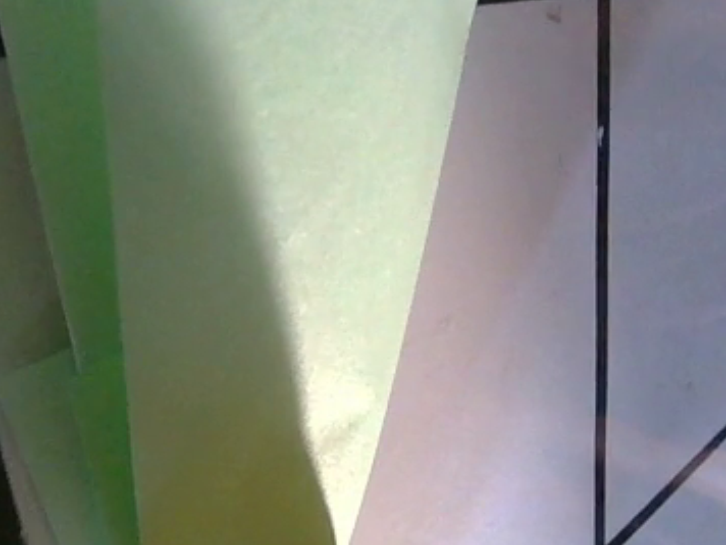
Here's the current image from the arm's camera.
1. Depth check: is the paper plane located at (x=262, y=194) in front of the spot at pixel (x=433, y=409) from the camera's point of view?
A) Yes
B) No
A
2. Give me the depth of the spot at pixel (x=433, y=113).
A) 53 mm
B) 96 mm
B
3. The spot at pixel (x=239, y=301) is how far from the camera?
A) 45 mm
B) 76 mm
B
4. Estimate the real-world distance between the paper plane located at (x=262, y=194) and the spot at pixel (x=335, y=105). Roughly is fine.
13 mm
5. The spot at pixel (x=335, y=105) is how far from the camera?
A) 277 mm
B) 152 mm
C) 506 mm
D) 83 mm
D
